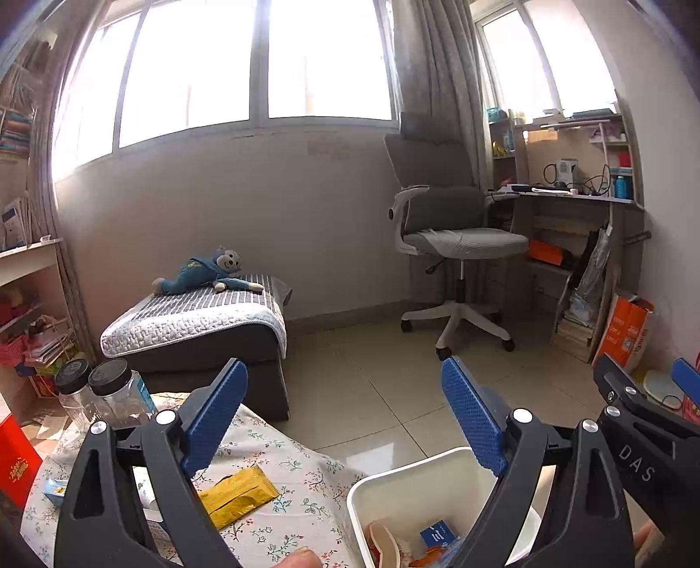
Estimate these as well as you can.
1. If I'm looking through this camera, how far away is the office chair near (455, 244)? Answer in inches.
Its depth is about 33.8 in.
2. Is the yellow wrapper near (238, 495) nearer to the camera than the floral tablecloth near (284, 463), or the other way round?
The yellow wrapper is the nearer one.
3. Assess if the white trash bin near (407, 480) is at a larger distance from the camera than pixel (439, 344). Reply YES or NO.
NO
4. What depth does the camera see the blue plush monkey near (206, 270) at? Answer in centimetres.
Depth: 88.2 cm.
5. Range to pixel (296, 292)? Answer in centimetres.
Roughly 131.1 cm from the viewpoint.
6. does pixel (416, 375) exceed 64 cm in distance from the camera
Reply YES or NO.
YES
